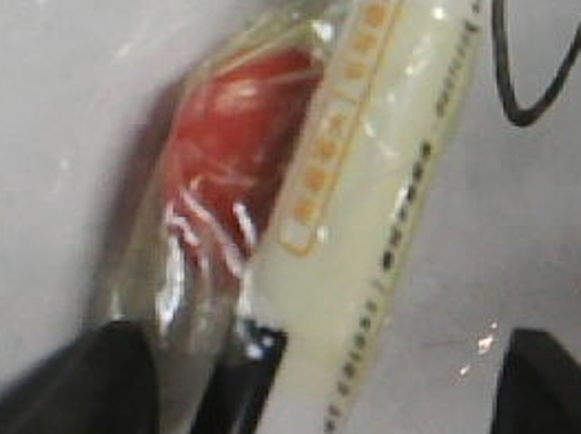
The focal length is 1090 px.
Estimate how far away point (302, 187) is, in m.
0.116
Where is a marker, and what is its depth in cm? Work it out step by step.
Position in the image: (320, 275)
Edge pixels: (295, 153), (422, 198)
Size in the image = √((422 - 295)² + (198 - 153)²) = 135 px
Physical size ≈ 1.4 cm
Depth = focal length · physical size / size in the image = 1090 · 1.4 / 135 = 11.3 cm
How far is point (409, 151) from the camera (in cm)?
11.5
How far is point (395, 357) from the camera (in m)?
0.165
